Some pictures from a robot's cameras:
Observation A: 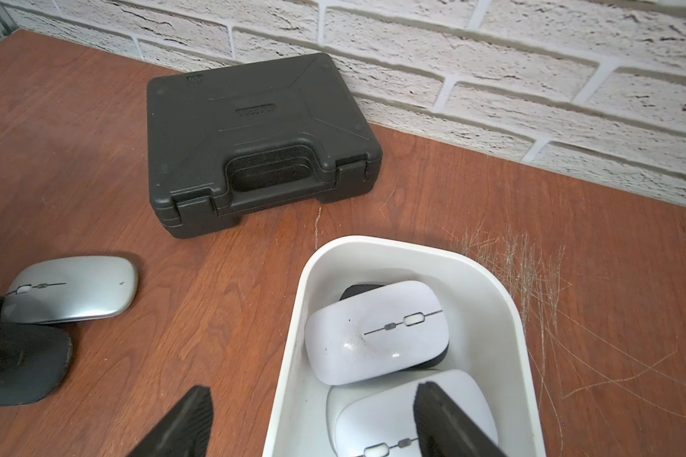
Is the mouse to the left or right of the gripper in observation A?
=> Left.
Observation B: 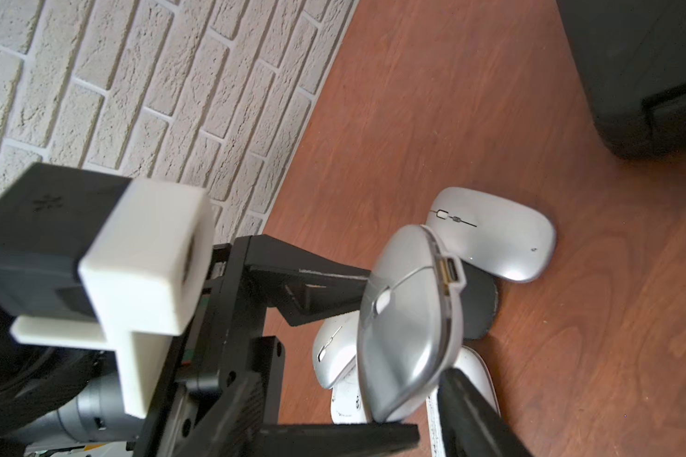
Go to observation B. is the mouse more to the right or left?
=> Right.
